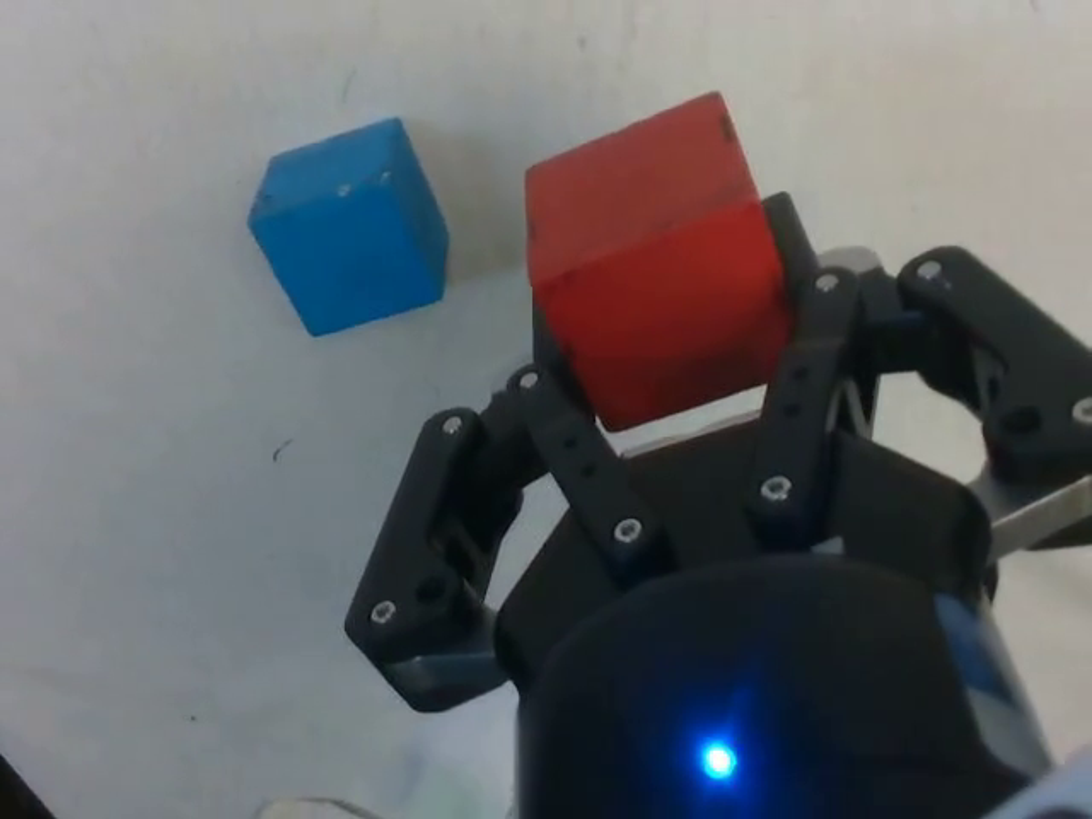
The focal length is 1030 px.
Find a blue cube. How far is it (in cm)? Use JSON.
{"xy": [347, 220], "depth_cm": 33.7}
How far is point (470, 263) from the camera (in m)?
0.406
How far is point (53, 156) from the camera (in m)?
0.374
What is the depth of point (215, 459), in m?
0.467
